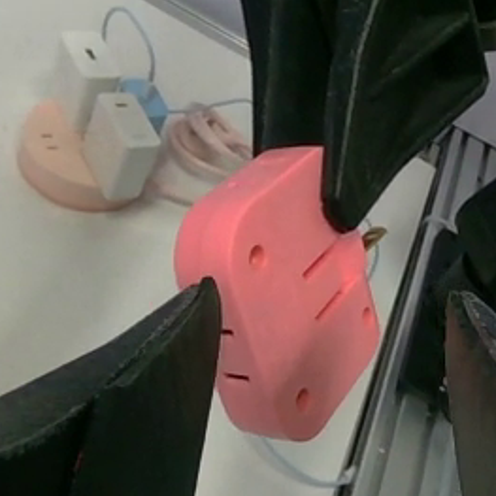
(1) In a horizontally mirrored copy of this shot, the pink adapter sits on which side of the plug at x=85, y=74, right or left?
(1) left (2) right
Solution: 1
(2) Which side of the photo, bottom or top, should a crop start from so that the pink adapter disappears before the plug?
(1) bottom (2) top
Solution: 1
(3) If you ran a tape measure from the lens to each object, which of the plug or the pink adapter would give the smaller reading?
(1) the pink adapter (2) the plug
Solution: 1
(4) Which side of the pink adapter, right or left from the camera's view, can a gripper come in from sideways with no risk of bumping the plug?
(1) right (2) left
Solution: 1
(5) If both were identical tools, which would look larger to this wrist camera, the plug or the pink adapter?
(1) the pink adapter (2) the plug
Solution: 1
